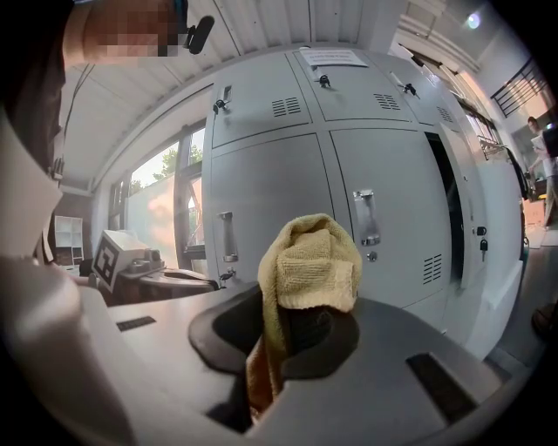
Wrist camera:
Q: I'd like the distance from the camera to the spot at pixel (193, 118). In mm, please.
A: The camera is 1162 mm from the spot at pixel (193, 118).
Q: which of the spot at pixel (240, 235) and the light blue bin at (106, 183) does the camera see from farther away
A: I don't see a light blue bin.
Q: Checking: how far is the spot at pixel (320, 162) from the spot at pixel (337, 116)? In mm, please.
A: Looks like 139 mm.
Q: please estimate depth for the vertical handle at (366, 217)
In mm, please.
A: Looks like 227 mm.
